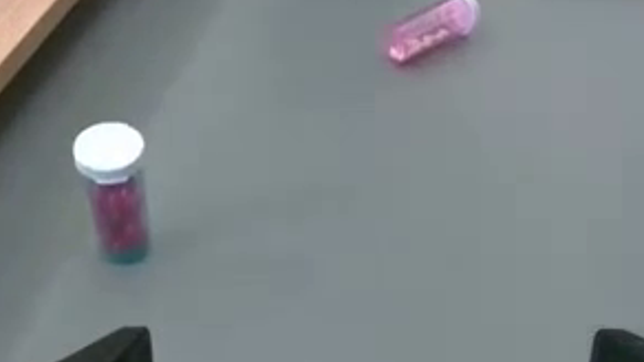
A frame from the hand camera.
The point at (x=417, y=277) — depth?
0.323 meters
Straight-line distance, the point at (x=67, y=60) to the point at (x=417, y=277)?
0.227 meters
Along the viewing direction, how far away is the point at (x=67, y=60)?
0.398 meters
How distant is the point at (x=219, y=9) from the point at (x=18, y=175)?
0.169 meters
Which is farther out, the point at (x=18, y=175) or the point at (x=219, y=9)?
the point at (x=219, y=9)
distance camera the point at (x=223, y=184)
0.348 meters
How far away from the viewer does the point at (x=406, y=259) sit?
0.329 meters
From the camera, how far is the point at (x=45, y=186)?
0.335 meters
